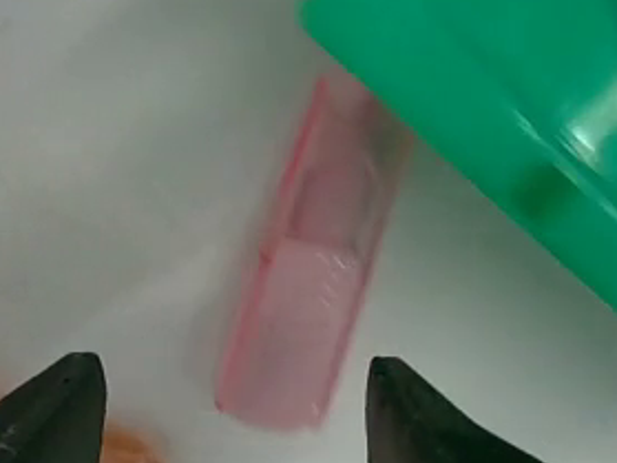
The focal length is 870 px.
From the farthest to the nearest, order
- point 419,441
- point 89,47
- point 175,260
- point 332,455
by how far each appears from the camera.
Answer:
point 332,455 → point 175,260 → point 89,47 → point 419,441

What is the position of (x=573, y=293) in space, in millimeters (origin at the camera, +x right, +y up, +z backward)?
(60, -14, -198)

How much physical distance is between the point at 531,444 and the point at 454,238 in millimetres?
62

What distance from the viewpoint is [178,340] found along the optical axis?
0.646ft

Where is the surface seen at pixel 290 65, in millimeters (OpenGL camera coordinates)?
(-4, 32, -172)

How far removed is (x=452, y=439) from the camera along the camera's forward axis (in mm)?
102

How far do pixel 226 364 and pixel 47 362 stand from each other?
4.2 cm

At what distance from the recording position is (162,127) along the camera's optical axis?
17.6cm

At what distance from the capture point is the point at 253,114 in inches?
6.92

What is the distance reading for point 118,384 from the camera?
0.660 feet

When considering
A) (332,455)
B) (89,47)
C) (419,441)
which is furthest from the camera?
(332,455)

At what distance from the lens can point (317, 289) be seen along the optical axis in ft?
0.635

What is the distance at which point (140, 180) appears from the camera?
0.591 feet

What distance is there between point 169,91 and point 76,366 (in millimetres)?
62

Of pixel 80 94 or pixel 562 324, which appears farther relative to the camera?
pixel 562 324

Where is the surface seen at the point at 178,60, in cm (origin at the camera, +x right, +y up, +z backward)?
(-2.6, 3.3, -17.0)

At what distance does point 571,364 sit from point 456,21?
0.087 m

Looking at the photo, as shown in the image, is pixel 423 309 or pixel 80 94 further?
pixel 423 309

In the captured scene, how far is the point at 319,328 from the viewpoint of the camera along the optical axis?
0.649 ft

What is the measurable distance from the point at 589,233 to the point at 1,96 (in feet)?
0.381

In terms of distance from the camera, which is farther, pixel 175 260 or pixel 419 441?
pixel 175 260

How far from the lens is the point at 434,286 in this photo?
195mm

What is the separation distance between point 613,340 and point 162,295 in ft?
0.344
